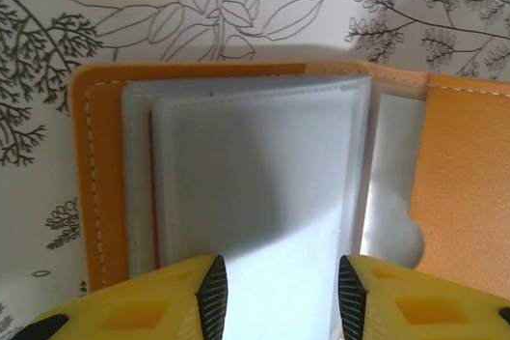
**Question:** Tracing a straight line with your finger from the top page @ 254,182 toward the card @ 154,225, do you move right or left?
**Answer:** Left

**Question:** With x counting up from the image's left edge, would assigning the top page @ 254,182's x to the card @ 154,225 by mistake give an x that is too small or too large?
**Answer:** Too large

